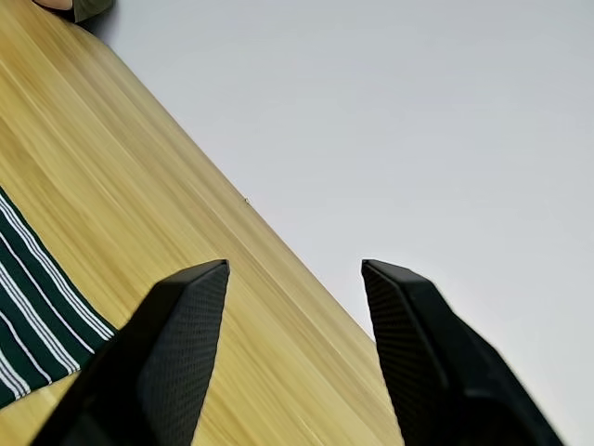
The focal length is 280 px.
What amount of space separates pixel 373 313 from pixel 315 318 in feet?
1.743

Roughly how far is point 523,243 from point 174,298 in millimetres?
737

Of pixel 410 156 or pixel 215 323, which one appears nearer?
pixel 215 323

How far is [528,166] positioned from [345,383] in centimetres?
57.6

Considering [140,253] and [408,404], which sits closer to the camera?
[408,404]

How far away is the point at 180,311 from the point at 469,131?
2.392 feet

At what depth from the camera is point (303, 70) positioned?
0.723 meters

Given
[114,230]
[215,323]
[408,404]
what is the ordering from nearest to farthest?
[408,404] → [215,323] → [114,230]

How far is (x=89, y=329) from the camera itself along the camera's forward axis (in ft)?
0.817

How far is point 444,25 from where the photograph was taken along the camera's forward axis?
0.610m

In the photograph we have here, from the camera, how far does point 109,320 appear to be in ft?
0.883

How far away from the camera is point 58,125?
42.5cm

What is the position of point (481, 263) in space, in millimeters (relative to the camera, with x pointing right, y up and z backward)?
(412, -50, -633)

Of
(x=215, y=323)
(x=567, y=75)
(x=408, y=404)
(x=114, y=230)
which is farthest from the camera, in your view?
(x=567, y=75)

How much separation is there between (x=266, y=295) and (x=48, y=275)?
0.322 metres

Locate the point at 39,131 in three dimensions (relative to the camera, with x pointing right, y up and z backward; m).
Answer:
(-0.353, 0.150, -0.382)

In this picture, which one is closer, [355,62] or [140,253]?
[140,253]

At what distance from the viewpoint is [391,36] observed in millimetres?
646

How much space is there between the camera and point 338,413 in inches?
16.93

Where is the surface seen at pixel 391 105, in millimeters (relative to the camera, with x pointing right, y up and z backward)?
(221, 318, -664)

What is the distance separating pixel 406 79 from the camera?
647 millimetres

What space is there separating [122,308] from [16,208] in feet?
0.470

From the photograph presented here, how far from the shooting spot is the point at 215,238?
1.761 feet
